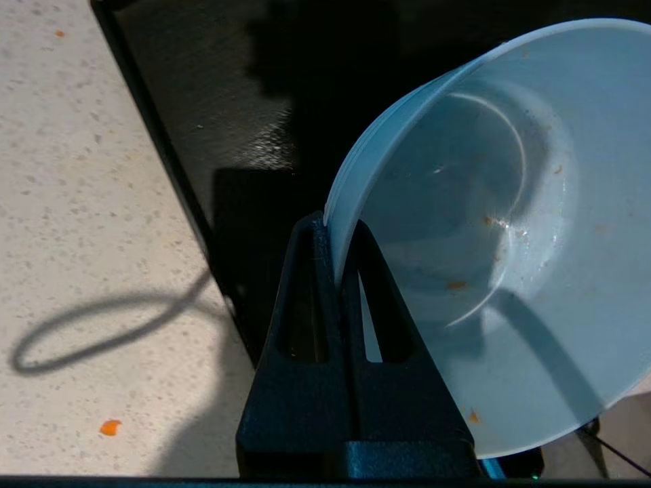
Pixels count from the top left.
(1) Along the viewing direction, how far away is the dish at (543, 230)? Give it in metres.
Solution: Around 0.168 m.
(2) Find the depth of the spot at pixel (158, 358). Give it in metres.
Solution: Around 0.225 m.
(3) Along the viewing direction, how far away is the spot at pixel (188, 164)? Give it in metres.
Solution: Around 0.209 m.
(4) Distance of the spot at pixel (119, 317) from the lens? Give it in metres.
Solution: Around 0.221 m.
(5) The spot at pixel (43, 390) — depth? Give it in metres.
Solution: Around 0.225 m.
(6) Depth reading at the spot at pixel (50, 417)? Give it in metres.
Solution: Around 0.228 m.
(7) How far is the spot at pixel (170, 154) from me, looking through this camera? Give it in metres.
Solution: Around 0.205 m.
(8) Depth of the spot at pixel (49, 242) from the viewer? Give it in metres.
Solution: Around 0.214 m.
